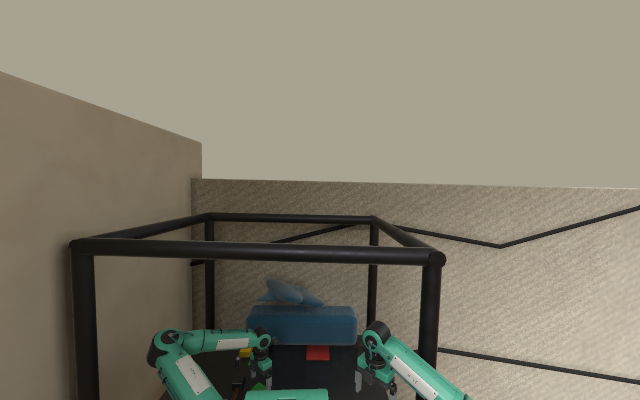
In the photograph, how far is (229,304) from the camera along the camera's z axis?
5.240ft

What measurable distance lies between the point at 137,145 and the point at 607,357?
312.5 cm

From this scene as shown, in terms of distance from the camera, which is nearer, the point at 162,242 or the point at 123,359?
the point at 162,242

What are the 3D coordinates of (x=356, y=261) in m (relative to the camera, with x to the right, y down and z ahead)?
(0.109, 0.184, 0.731)

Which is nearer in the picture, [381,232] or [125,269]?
[125,269]

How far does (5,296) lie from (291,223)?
3.719ft

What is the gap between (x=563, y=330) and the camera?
165.2cm

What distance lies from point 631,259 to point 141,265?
2.936 metres

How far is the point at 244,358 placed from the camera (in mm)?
1331

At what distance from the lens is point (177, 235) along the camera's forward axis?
1405 millimetres

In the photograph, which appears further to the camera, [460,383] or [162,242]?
[460,383]

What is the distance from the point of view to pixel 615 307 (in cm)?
164.8

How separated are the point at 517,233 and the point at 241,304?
1.866 m

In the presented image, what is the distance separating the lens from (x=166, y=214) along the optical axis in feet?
4.253

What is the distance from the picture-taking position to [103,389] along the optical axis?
0.926m

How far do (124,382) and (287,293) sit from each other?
758 millimetres

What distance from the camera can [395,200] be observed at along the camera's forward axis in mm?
1570

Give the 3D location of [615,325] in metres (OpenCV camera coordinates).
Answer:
(2.004, 0.851, 1.657)

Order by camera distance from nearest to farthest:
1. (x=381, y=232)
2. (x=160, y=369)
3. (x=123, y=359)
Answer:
(x=160, y=369) < (x=123, y=359) < (x=381, y=232)

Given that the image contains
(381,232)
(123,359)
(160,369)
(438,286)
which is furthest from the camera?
(381,232)

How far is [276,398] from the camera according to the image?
52.2cm

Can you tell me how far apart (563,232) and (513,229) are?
0.335 meters

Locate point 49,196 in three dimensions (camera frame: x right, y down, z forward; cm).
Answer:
(-80.1, -1.0, 72.4)
